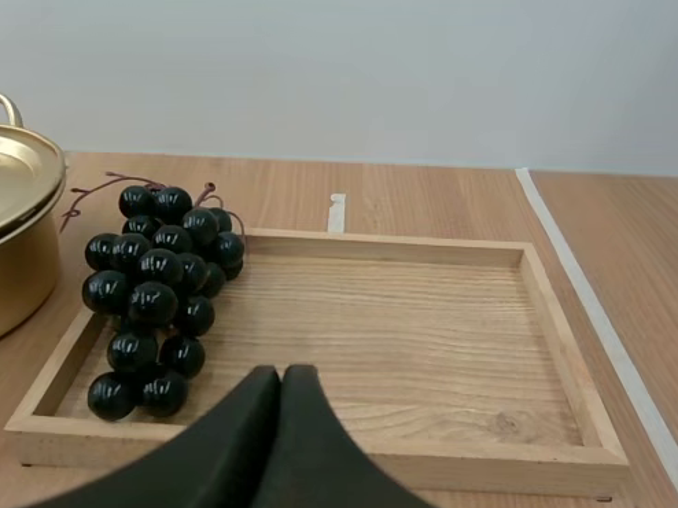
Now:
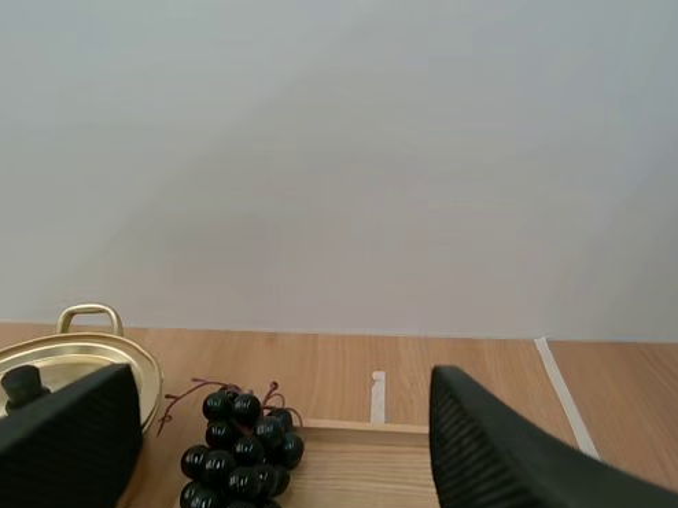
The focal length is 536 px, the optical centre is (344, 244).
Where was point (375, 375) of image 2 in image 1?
[333, 197]
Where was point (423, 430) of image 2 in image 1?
[389, 240]
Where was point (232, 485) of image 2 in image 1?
[146, 269]
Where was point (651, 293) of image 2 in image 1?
[649, 114]
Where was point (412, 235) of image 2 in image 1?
[382, 31]
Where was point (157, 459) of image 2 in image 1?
[70, 272]
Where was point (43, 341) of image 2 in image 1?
out of view
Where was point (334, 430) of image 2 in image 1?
[282, 239]
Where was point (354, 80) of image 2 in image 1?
out of view
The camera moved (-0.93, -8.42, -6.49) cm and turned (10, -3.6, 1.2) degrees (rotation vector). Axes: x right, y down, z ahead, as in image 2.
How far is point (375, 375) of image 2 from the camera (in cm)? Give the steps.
In image 1: (333, 197)
Lens distortion: small
Without the rotation = (333, 197) rotated by (-10, 3.6, -1.2) degrees = (367, 291)
Shift in y = 291 − 375 = -84 px
Pixels from centre = 291 − 244 = 47 px
Depth = (focal length × move down − pixels from centre × move ahead) ÷ shift = (536 × (-8.42) − 47 × (-6.49)) ÷ (-84) = (-4513.12 − (-305.03)) ÷ (-84) = -4208.09 ÷ (-84) = 50.1 cm
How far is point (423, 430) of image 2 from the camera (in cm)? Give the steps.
In image 1: (389, 240)
Lens distortion: small
Without the rotation = (389, 240) rotated by (-10, 3.6, -1.2) degrees = (425, 333)
Shift in y = 333 − 430 = -97 px
Pixels from centre = 333 − 244 = 89 px
Depth = (focal length × move down − pixels from centre × move ahead) ÷ shift = (536 × (-8.42) − 89 × (-6.49)) ÷ (-97) = (-4513.12 − (-577.61)) ÷ (-97) = -3935.51 ÷ (-97) = 40.6 cm
